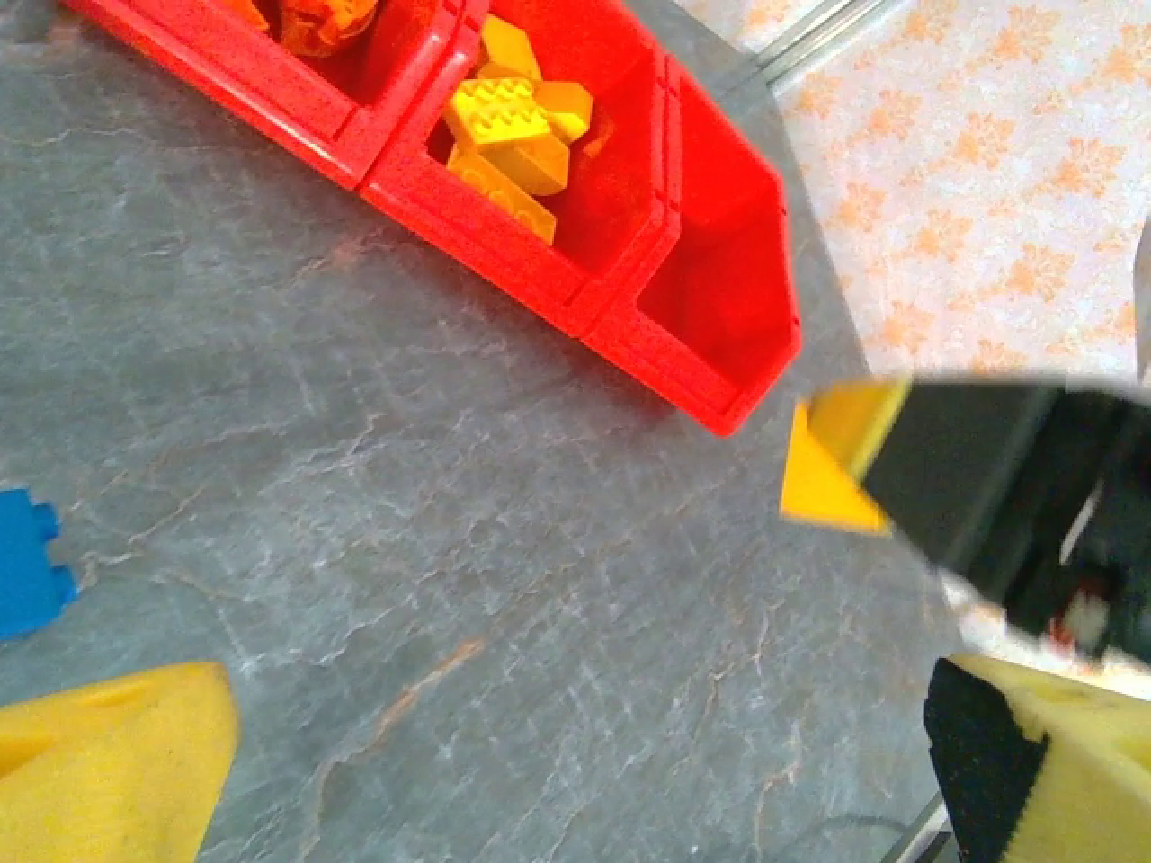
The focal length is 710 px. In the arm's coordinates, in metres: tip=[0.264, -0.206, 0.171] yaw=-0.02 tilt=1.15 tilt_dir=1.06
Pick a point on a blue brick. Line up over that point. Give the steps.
Blue brick: pixel (38, 588)
Where the gripper would land: (164, 749)
Gap right in the picture ≈ -0.045 m
Gap up in the picture ≈ 0.031 m
Picture right, in the arm's axes = (cos(yaw), sin(yaw)) = (cos(-0.02), sin(-0.02)) = (1.000, -0.020)
Picture up, in the arm's axes = (-sin(yaw), cos(yaw)) = (0.020, 1.000)
Move = gap right × picture right + gap up × picture up = -0.045 × (1.000, -0.020) + 0.031 × (0.020, 1.000) = (-0.044, 0.032) m
Target = tip + move = (0.264, -0.206) + (-0.044, 0.032) = (0.220, -0.174) m
Length of the move = √((-0.044)² + 0.032²) = 0.054 m
Lined up before moving (within 0.02 m)? 0.054 ≥ 0.02, so no
